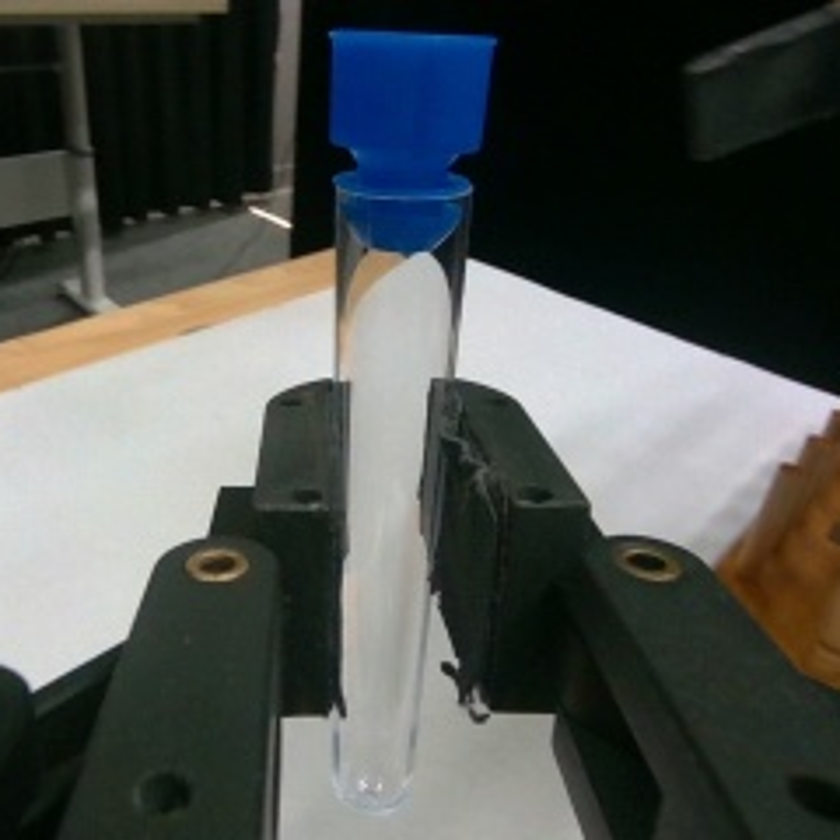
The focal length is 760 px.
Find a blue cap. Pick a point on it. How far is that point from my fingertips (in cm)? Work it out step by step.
Where the fingertips would meet: pixel (385, 465), depth ≈ 11.2 cm
Blue cap: pixel (411, 78), depth ≈ 6.2 cm
Forward = object depth − fingertip depth = 6.2 − 11.2 = -5.0 cm
Right of the fingertips ≈ -0.3 cm
Down from the fingertips ≈ -3.5 cm
Distance = √(forward² + right² + down²) = √((-5.0)² + (-0.3)² + (-3.5)²) = 6.1 cm
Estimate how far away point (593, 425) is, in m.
0.451
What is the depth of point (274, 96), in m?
2.616
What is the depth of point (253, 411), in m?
0.438
